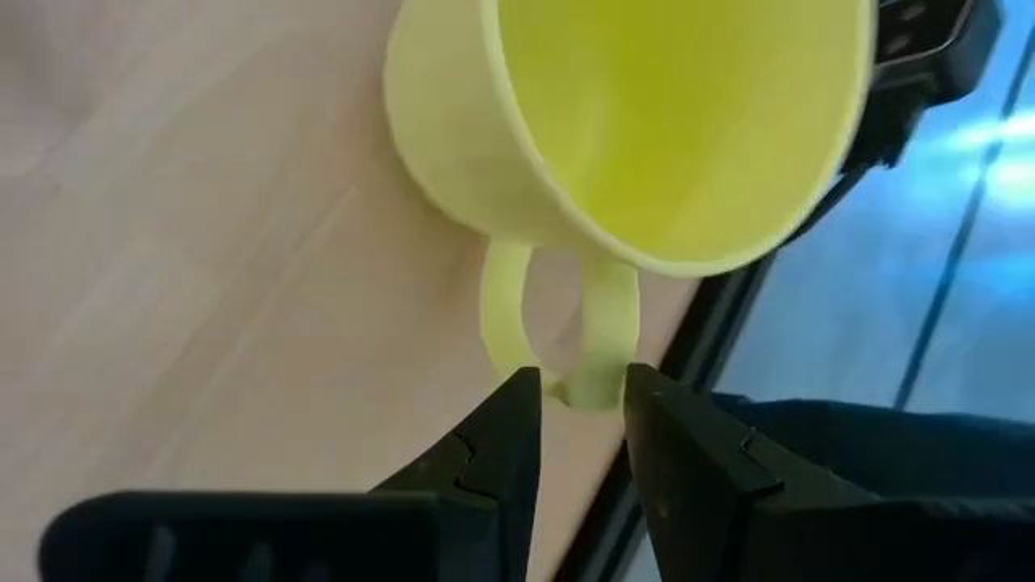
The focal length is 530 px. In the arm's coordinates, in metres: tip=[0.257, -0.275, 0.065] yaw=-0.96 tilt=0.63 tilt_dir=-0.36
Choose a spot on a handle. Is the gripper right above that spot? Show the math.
Handle: at (587, 388)
Going straight down, the gripper lands at: (570, 387)
Gap right in the picture ≈ 0.001 m
Gap up in the picture ≈ 0.000 m
Picture right, in the arm's axes = (cos(yaw), sin(yaw)) = (cos(-0.96), sin(-0.96)) = (0.574, -0.819)
Picture up, in the arm's axes = (-sin(yaw), cos(yaw)) = (0.819, 0.574)
Move = gap right × picture right + gap up × picture up = 0.001 × (0.574, -0.819) + 0.000 × (0.819, 0.574) = (0.001, -0.001) m
Goal = tip + move = (0.257, -0.275) + (0.001, -0.001) = (0.258, -0.276) m
Length of the move = √(0.001² + (-0.001)²) = 0.001 m
Lined up (within 0.02 m)? 0.001 < 0.02, so yes
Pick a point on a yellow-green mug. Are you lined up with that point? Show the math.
Yellow-green mug: at (623, 131)
Going straight down, the gripper lands at: (570, 387)
Gap right in the picture ≈ 0.046 m
Gap up in the picture ≈ 0.071 m
Picture right, in the arm's axes = (cos(yaw), sin(yaw)) = (cos(-0.96), sin(-0.96)) = (0.574, -0.819)
Picture up, in the arm's axes = (-sin(yaw), cos(yaw)) = (0.819, 0.574)
Move = gap right × picture right + gap up × picture up = 0.046 × (0.574, -0.819) + 0.071 × (0.819, 0.574) = (0.085, 0.003) m
Goal = tip + move = (0.257, -0.275) + (0.085, 0.003) = (0.342, -0.272) m
Length of the move = √(0.085² + 0.003²) = 0.085 m
Lined up (within 0.02 m)? 0.085 ≥ 0.02, so no
